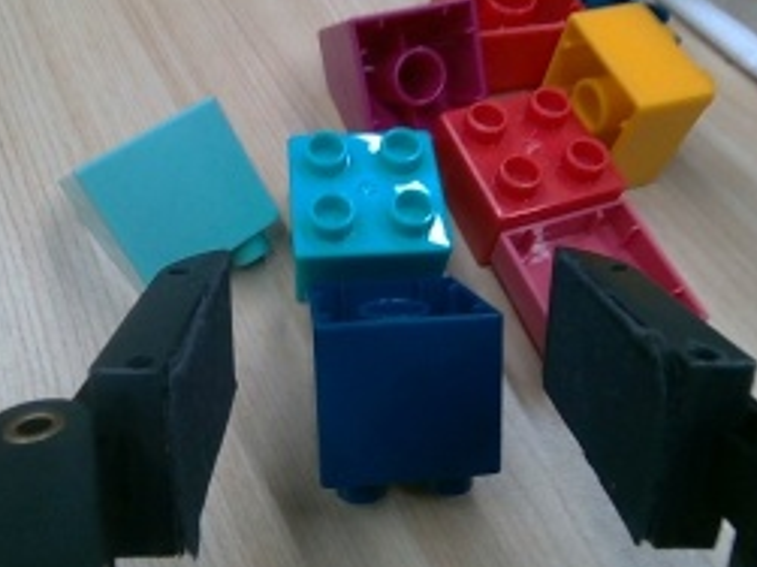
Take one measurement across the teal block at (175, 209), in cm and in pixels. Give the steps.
True span ≈ 3.3 cm
Edges: (106, 247), (252, 168)
Span in pixels = √((252 - 106)² + (247 - 168)²) = 166 px
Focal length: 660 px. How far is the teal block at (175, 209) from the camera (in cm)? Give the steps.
Depth = focal length · true span / span in pixels = 660 · 3.3 / 166 = 13.1 cm
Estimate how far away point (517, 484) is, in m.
0.125
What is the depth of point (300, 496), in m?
0.123
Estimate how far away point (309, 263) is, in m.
0.130
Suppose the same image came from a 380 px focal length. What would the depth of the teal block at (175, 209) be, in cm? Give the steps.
Depth = focal length · true span / span in pixels = 380 · 3.3 / 166 = 7.6 cm
